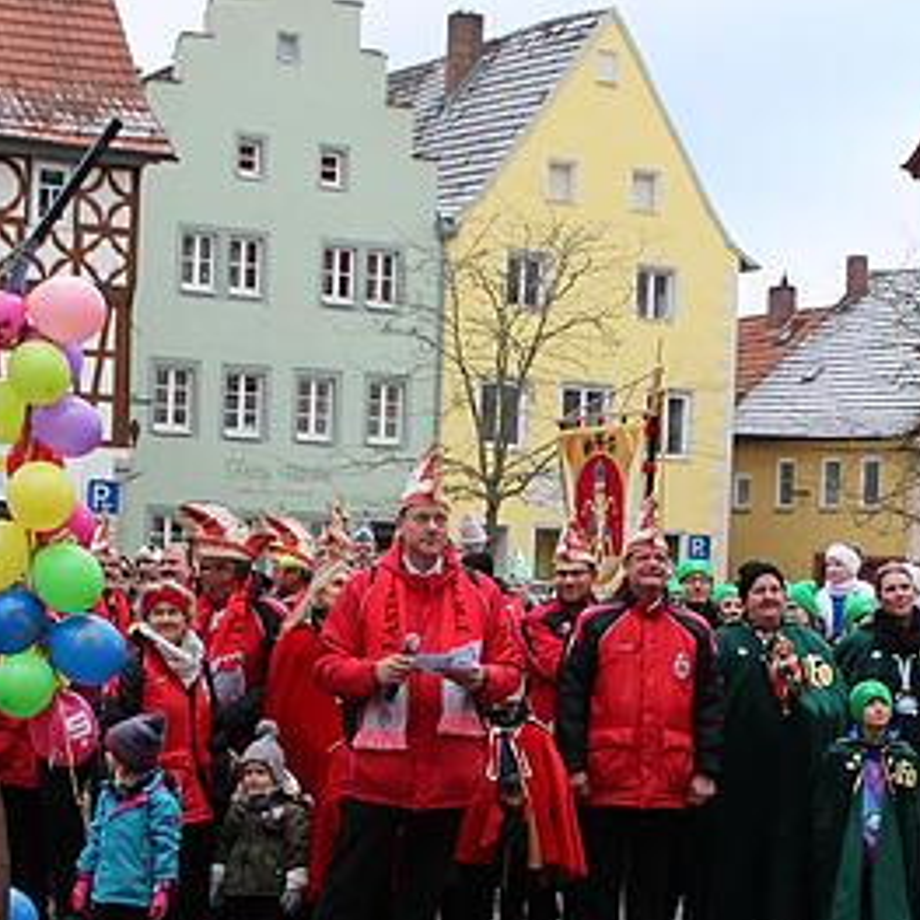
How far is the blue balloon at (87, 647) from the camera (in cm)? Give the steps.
Opposite edges: (47, 650), (128, 650)
Real size ≈ 26.7 cm
Apparent size = 128 - 47 = 81 px
Focal length ≈ 2870 px
Depth = focal length * real size / apparent size = 2870 * 26.7 / 81 = 946.0 cm
